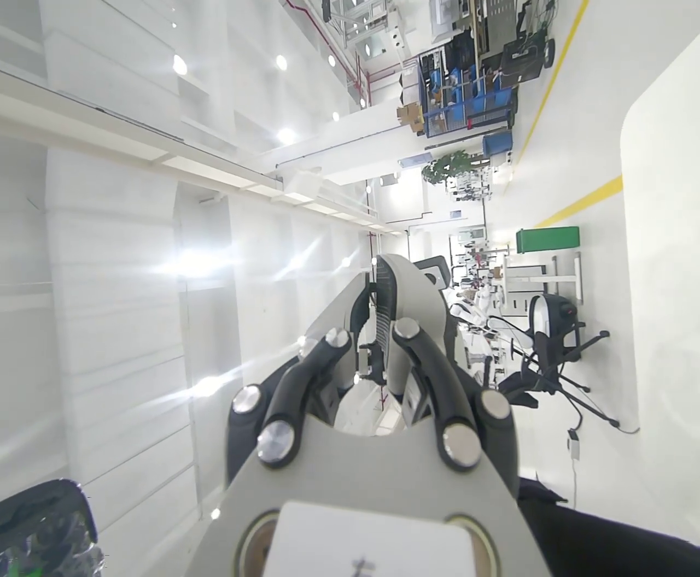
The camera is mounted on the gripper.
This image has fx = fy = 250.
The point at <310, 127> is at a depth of 6.00 m.
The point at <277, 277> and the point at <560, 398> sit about 4.95 m from each other.
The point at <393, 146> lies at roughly 5.21 m from the camera.
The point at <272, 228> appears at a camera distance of 5.15 m.
